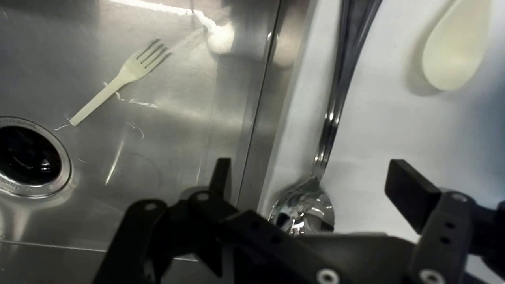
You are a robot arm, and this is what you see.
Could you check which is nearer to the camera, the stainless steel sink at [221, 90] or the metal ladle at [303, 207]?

metal ladle

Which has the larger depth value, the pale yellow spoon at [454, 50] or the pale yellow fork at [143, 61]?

pale yellow fork

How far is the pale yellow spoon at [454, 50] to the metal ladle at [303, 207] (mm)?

125

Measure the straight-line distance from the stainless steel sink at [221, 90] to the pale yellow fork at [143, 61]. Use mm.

91

